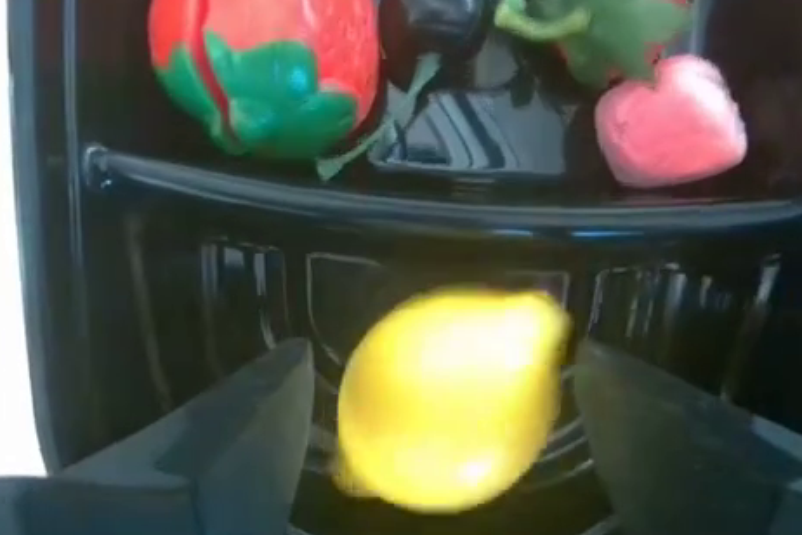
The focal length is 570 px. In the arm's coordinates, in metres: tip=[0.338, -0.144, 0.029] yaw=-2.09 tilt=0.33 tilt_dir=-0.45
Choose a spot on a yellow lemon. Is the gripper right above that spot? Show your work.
Yellow lemon: at (450, 417)
Going straight down, the gripper lands at: (449, 384)
Offset right in the image ≈ 0.000 m
Offset up in the image ≈ -0.006 m
Image right, in the arm's axes = (cos(yaw), sin(yaw)) = (cos(-2.09), sin(-2.09)) = (-0.496, -0.868)
Image up, in the arm's axes = (-sin(yaw), cos(yaw)) = (0.868, -0.496)
Move = offset right × image right + offset up × image up = 0.000 × (-0.496, -0.868) + (-0.006) × (0.868, -0.496) = (-0.005, 0.003) m
New position = tip + move = (0.338, -0.144) + (-0.005, 0.003) = (0.333, -0.141) m
Distance to move = √((-0.005)² + 0.003²) = 0.006 m
Lined up (within 0.02 m)? 0.006 < 0.02, so yes
